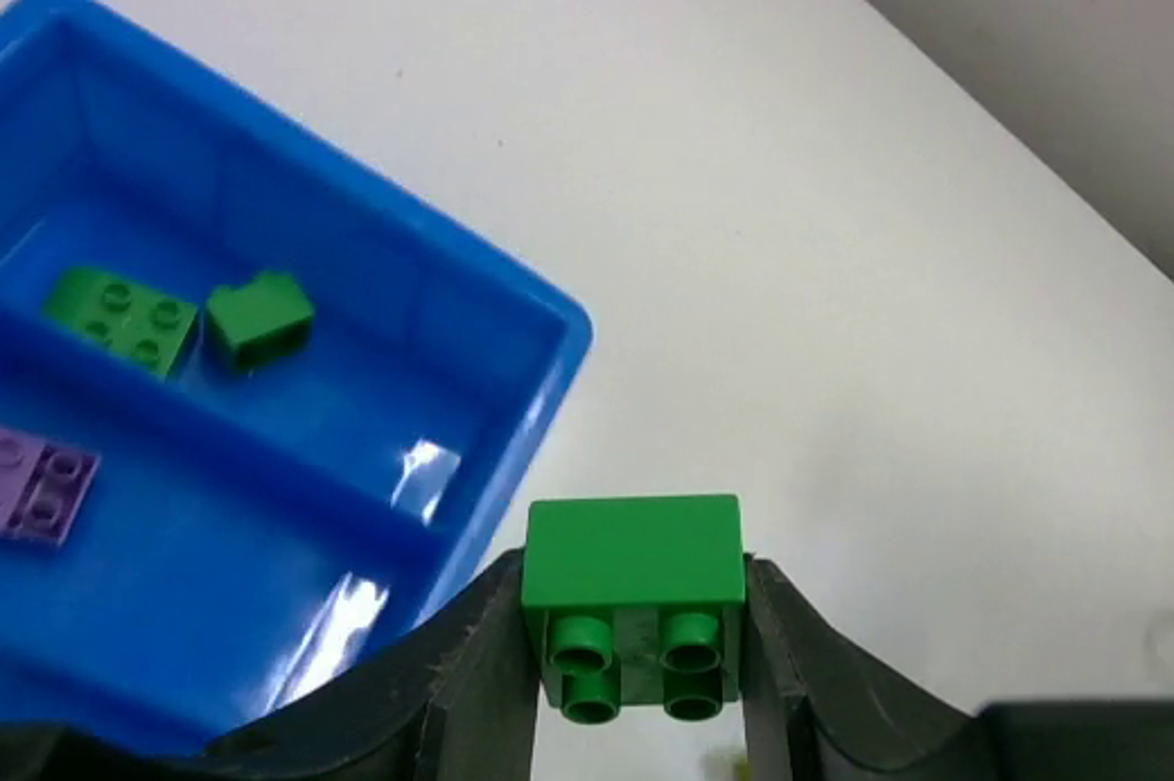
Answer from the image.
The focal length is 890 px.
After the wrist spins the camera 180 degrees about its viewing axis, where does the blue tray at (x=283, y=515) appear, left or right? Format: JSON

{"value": "right"}

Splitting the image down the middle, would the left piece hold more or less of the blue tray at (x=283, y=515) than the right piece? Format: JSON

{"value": "more"}

